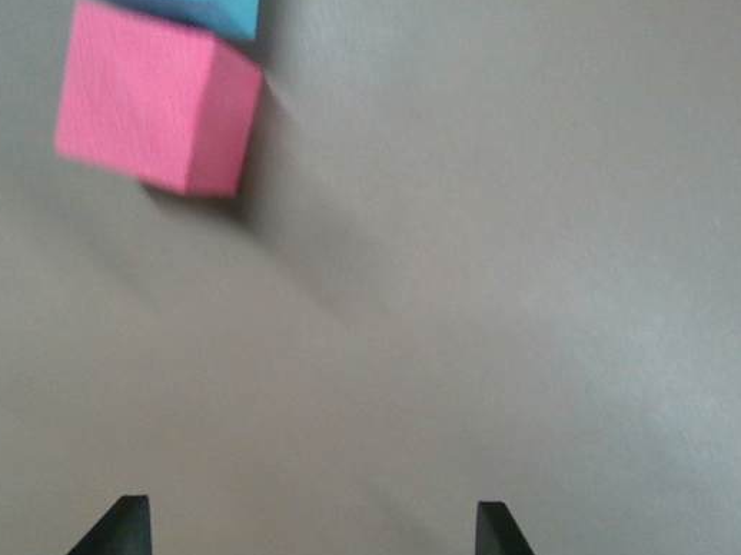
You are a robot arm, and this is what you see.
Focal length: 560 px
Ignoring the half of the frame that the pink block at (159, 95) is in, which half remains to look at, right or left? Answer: Right
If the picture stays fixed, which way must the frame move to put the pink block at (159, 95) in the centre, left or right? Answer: Left
